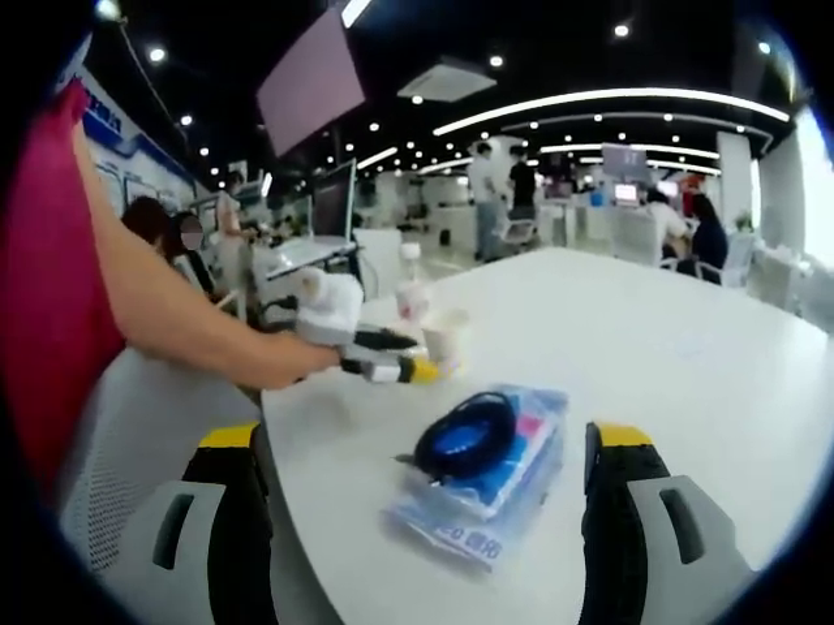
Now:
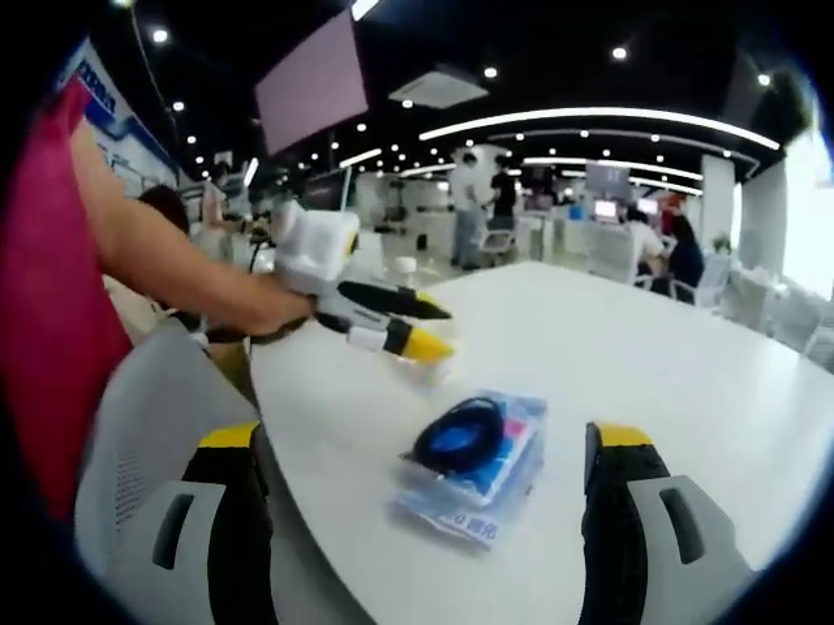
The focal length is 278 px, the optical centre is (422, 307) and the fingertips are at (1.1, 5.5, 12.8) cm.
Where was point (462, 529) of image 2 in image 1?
[459, 546]
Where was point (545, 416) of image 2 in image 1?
[565, 410]
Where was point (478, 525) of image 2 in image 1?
[479, 541]
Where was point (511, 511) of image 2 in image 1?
[521, 523]
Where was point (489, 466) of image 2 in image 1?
[497, 471]
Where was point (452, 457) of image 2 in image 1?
[455, 460]
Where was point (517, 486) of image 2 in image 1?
[530, 493]
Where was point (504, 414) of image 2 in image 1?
[517, 409]
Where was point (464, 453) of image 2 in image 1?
[468, 455]
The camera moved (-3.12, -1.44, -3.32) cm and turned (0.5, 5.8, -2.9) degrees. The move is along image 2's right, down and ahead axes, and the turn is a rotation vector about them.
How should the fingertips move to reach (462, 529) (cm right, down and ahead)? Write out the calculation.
Match in image 1: (459, 546)
Lens distortion: too large to triangulate
Estimated depth: about 18.2 cm
Right of the camera: about 3.4 cm
Down from the camera: about 19.3 cm
Offset = (right, down, depth) - fingertips = (3.4, 19.3, 18.2) - (1.1, 5.5, 12.8) = (2.3, 13.8, 5.4) cm
Would the fingertips close on that exact spot? no
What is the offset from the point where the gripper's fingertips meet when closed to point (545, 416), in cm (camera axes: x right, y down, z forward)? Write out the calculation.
Match in image 1: (565, 410)
Lens distortion: too large to triangulate
Estimated depth: about 31.1 cm
Right of the camera: about 15.7 cm
Down from the camera: about 13.9 cm
Offset = (right, down, depth) - fingertips = (15.7, 13.9, 31.1) - (1.1, 5.5, 12.8) = (14.6, 8.4, 18.3) cm
Would the fingertips close on that exact spot? no
